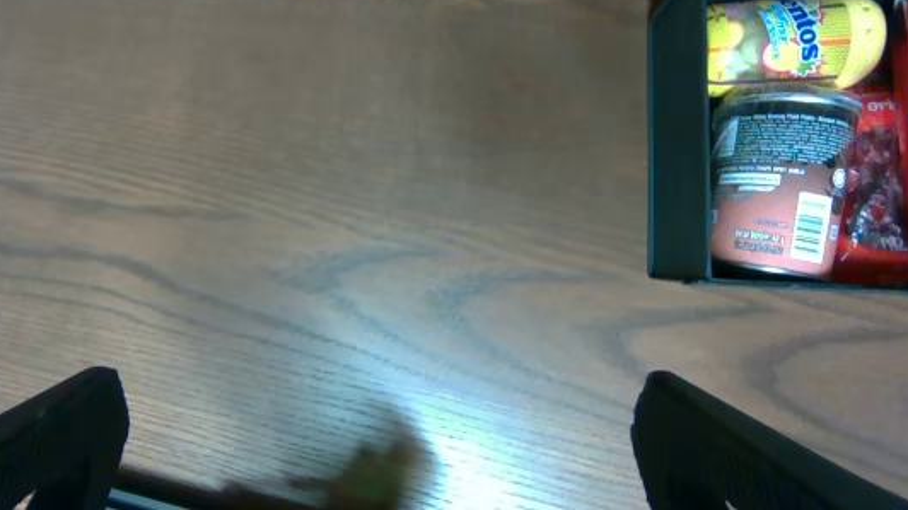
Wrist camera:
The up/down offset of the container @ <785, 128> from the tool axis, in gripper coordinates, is 2.4 centimetres down.
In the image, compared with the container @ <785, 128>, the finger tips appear lower.
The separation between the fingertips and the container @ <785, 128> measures 31.6 centimetres.
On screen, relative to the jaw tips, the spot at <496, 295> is higher.
